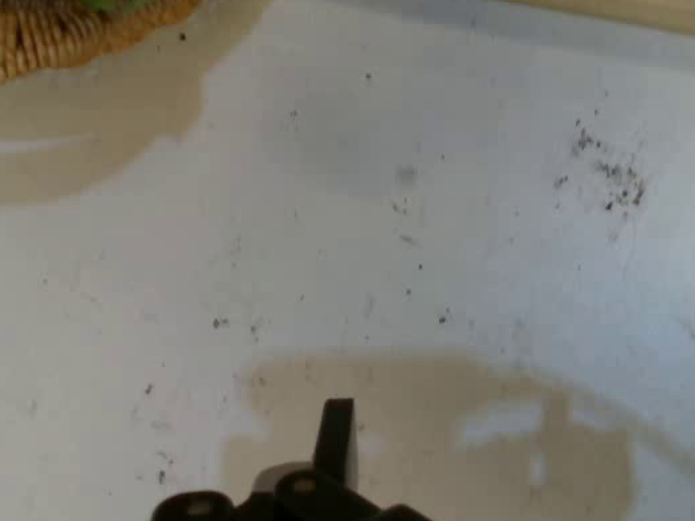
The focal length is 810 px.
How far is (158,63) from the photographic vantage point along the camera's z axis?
0.352 m

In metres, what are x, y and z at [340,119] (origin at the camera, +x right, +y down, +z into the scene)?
(-0.003, -0.058, 0.336)

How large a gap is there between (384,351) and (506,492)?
0.237 ft

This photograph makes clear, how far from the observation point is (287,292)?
335 mm

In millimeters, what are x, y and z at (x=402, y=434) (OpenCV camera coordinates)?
(22, 70, 321)

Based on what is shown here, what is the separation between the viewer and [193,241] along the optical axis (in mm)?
344

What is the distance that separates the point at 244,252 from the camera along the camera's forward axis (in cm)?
33.9

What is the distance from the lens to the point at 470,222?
322mm

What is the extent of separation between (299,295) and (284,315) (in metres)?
0.010

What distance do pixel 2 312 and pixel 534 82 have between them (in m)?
0.244

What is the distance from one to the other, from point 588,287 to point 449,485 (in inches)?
3.74

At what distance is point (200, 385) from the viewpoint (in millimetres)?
338

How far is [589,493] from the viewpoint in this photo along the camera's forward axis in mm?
306

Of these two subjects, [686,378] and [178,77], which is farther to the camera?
[178,77]

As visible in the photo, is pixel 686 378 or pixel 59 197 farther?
pixel 59 197

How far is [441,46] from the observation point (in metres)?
0.329

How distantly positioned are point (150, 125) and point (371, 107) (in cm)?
9.5

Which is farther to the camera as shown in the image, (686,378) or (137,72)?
(137,72)

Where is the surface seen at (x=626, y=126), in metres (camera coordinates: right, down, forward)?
(0.108, -0.052, 0.314)

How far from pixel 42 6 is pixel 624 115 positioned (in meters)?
0.209

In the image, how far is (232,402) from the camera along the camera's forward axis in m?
0.335
